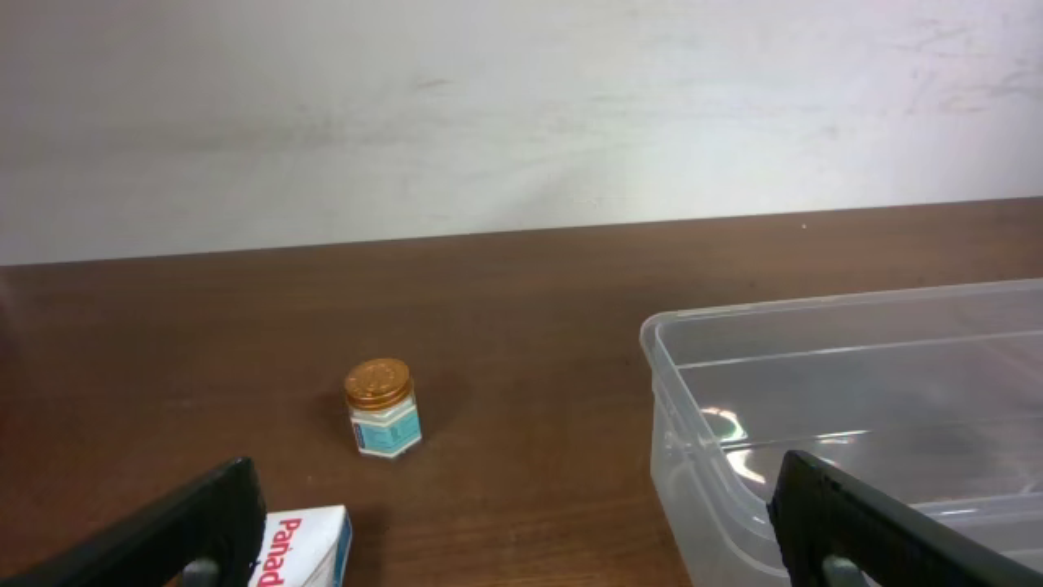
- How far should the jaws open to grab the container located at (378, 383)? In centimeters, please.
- 3.7 cm
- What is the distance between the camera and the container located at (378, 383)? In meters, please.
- 0.308 m
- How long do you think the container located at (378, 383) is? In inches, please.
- 2.4 in
